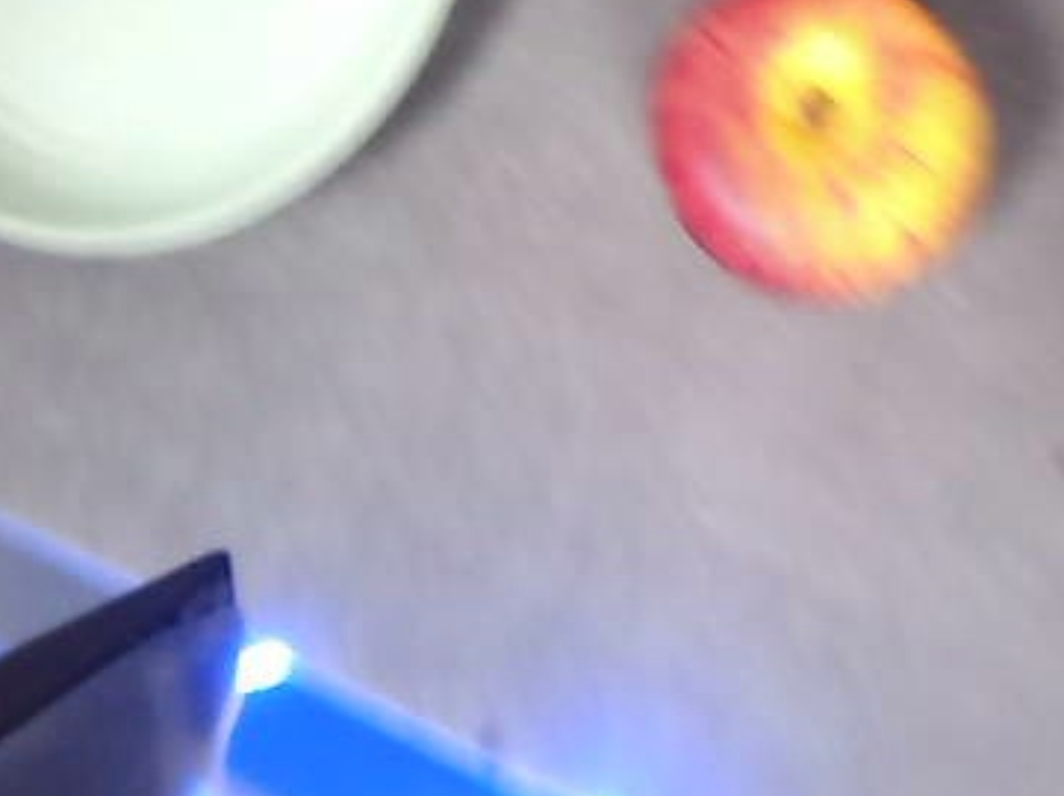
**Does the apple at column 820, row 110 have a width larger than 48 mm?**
Yes.

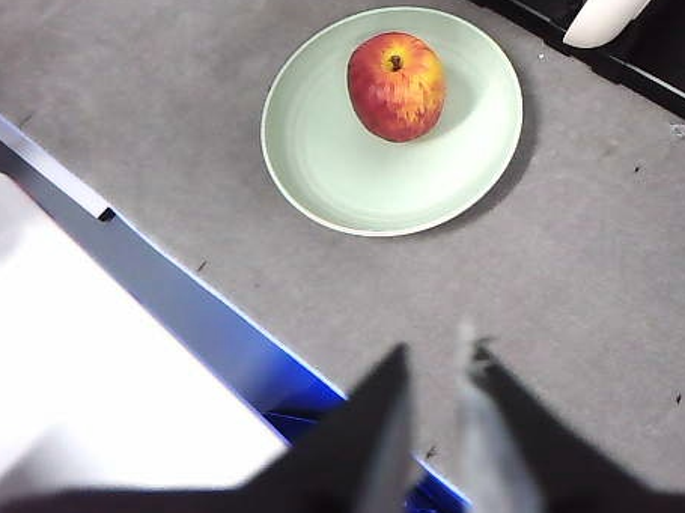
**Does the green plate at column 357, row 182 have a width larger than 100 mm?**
Yes.

